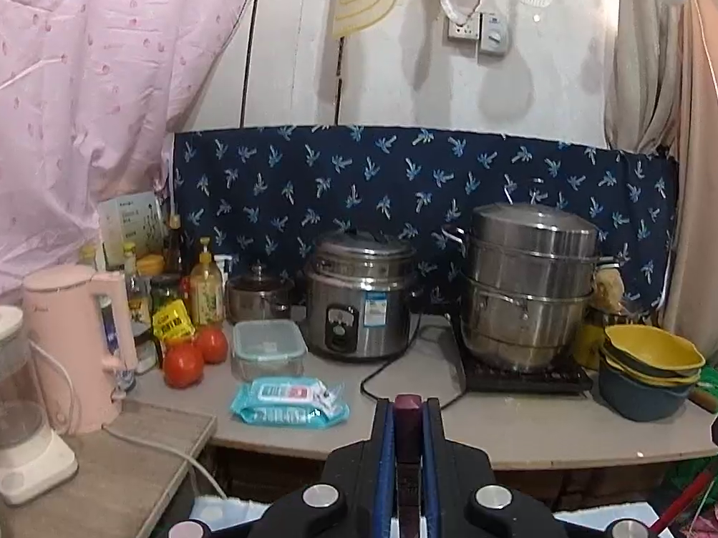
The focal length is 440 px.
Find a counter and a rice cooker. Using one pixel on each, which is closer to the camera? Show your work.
Counter: pixel (550, 440), depth ≈ 73.1 cm
Rice cooker: pixel (359, 297), depth ≈ 90.2 cm
Depths: 73.1 < 90.2
Answer: counter
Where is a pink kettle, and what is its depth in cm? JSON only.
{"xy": [76, 347], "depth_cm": 50.9}
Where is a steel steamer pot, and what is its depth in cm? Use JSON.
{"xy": [529, 290], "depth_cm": 81.1}
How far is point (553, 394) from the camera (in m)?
0.89
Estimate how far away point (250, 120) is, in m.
1.16
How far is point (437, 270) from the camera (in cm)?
119.9
